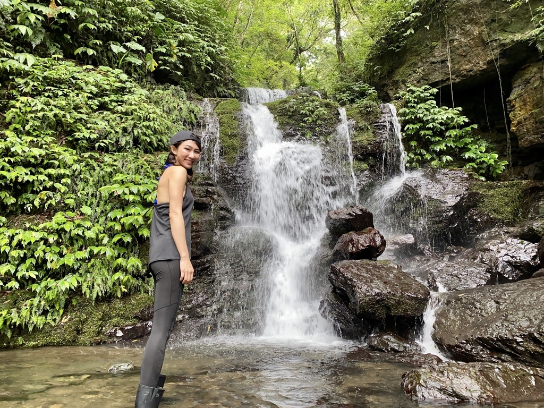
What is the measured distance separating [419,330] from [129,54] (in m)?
9.38

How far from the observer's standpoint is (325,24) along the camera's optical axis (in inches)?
846

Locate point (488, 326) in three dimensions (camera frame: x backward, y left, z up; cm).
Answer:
(-373, -270, -153)

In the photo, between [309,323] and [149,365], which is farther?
[309,323]

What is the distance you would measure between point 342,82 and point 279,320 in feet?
35.8

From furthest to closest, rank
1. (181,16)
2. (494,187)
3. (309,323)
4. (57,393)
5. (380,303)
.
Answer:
(181,16) → (494,187) → (309,323) → (380,303) → (57,393)

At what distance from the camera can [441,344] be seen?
4.01 meters

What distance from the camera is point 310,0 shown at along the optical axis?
62.5ft

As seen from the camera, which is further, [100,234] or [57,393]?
[100,234]

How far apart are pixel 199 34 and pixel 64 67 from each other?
5.61 m

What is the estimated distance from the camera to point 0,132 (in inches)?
206

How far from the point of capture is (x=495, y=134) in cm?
982

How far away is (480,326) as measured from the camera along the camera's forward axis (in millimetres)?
3785

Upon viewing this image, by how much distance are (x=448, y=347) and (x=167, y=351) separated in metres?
3.79

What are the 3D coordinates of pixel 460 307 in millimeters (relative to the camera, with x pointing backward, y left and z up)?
(-4316, -2723, -1494)

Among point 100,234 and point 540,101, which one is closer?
point 100,234

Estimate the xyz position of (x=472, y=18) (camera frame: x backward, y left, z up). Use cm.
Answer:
(-921, -619, 571)

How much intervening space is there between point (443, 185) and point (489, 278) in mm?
3007

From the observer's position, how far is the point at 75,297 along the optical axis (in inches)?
190

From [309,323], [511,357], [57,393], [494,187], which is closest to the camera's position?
[57,393]

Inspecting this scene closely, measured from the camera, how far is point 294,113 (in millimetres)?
10445

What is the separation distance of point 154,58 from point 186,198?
9.03 meters

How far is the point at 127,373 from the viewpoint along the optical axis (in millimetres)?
3180
